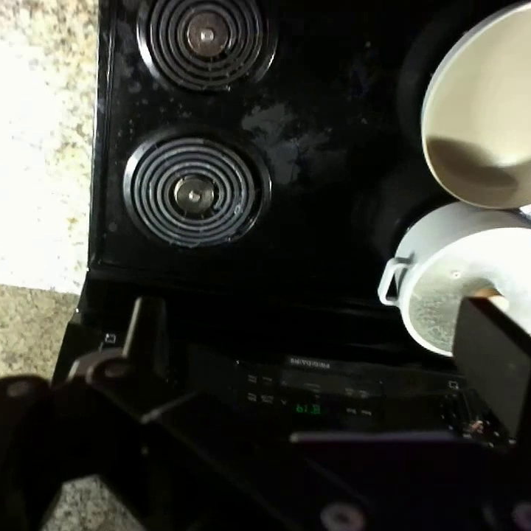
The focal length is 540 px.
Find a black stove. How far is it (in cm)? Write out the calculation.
Pixel: (263, 183)
Opposite edges: (92, 167), (434, 207)
Size in pixels = √((434 − 92)² + (207 − 167)²) = 344 px
Actual size ≈ 55.3 cm
Depth = focal length × actual size / size in pixels = 540 × 55.3 / 344 = 86.8 cm
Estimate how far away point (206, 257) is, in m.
0.94
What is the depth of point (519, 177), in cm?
82.0
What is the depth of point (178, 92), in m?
0.78
